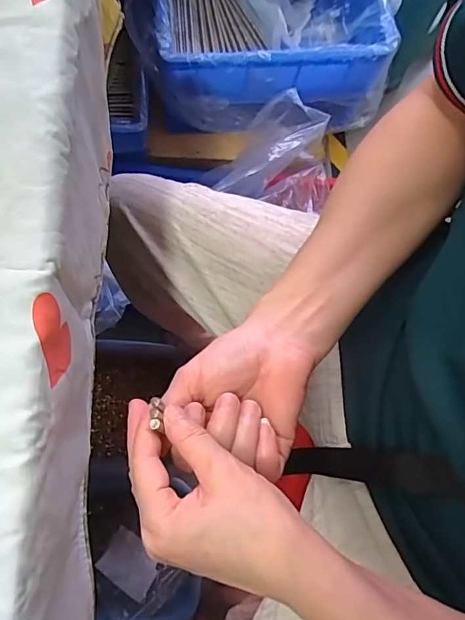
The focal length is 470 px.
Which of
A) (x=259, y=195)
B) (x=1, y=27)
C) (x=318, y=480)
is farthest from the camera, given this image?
(x=259, y=195)

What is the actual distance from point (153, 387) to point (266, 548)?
705 millimetres

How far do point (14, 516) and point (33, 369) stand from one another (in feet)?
0.229

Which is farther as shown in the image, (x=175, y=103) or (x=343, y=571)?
(x=175, y=103)

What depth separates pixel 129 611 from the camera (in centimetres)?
78.1

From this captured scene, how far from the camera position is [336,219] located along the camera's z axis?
31.9 cm

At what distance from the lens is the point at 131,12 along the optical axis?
2.800 feet

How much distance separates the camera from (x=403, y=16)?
1066mm

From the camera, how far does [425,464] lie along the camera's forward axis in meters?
0.314

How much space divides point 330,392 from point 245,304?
12.5 centimetres

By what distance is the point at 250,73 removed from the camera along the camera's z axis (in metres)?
0.864

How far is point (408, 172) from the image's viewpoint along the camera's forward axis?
318 millimetres

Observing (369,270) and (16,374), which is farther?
(369,270)

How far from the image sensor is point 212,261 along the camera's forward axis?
0.495 metres

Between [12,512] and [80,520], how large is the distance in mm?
143

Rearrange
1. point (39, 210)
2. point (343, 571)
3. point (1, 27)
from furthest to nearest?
point (1, 27), point (39, 210), point (343, 571)

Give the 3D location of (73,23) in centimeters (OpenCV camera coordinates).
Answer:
(-10.4, -18.5, 29.5)

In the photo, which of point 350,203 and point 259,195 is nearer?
point 350,203

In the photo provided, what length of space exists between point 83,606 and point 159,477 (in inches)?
5.80

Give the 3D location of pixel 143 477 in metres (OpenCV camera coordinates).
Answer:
(-0.046, 0.086, 0.237)

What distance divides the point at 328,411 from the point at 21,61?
348 mm

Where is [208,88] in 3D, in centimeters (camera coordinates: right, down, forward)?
(-5.0, -41.4, 88.6)

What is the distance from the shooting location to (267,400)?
29.1 centimetres
